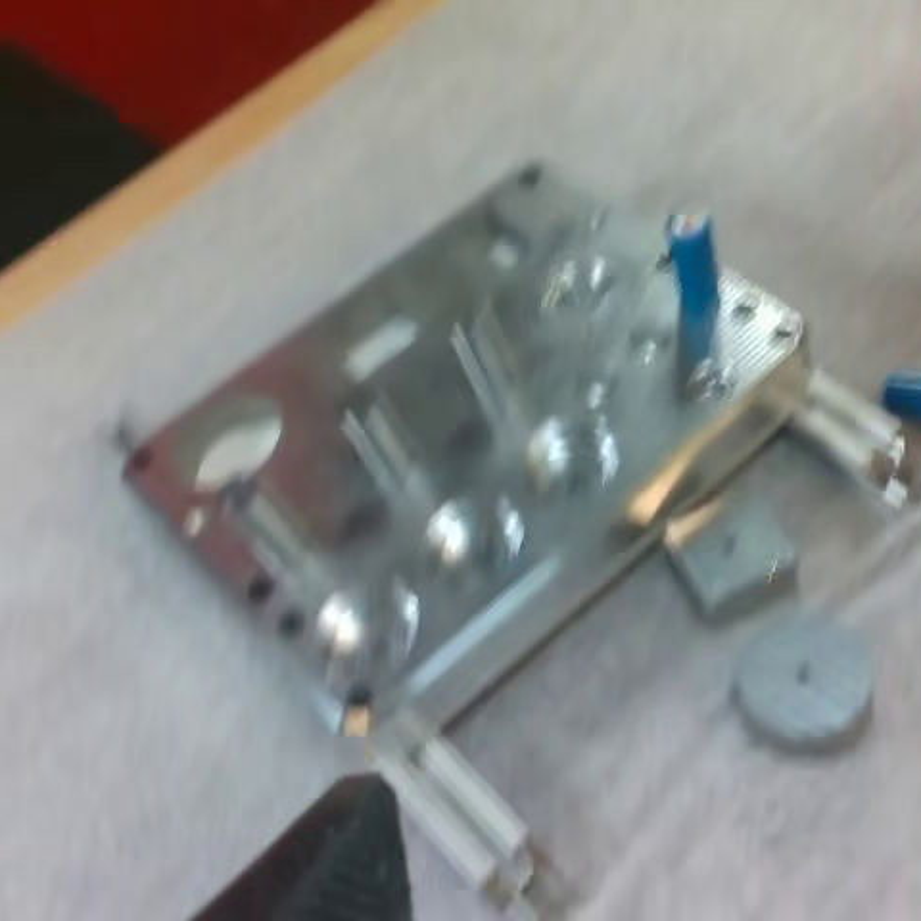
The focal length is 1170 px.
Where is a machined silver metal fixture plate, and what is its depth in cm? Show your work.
Location: (453, 455)
Opposite edges: (256, 612), (663, 265)
Apparent size = √((663 - 256)² + (612 - 265)²) = 535 px
Physical size ≈ 22.3 cm
Depth = focal length × physical size / apparent size = 1170 × 22.3 / 535 = 48.8 cm
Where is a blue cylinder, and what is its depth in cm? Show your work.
Location: (689, 231)
Opposite edges: (690, 216), (703, 365)
Apparent size = √((703 - 690)² + (365 - 216)²) = 150 px
Physical size ≈ 6.0 cm
Depth = focal length × physical size / apparent size = 1170 × 6.0 / 150 = 46.8 cm
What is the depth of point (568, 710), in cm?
46.3
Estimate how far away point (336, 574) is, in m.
0.449
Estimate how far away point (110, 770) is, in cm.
48.2
